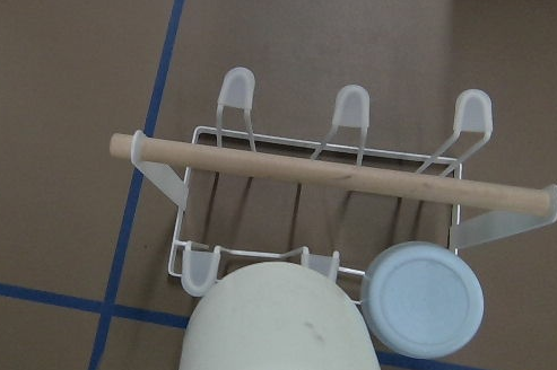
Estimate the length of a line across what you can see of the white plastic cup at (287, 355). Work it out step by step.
Physical size ≈ 5.6 cm
Endpoints: (182, 355), (375, 355)
Apparent size = 375 - 182 = 193 px
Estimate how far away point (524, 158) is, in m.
0.44
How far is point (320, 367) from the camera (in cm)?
13.0
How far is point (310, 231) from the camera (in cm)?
44.0
